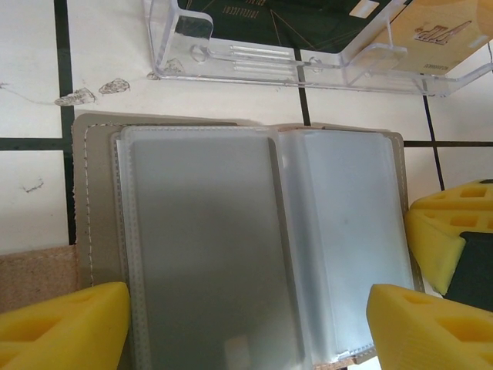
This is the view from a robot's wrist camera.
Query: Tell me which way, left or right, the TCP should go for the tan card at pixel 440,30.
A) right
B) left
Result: A)
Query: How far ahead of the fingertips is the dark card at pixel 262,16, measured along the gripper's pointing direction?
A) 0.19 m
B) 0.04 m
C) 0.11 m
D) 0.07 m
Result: D)
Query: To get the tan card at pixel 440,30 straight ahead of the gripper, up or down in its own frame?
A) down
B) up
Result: B)
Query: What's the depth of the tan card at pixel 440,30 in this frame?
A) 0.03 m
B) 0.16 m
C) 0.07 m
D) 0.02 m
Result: B)
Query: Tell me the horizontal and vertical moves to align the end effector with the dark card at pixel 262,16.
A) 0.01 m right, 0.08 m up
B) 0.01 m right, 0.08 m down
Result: A)
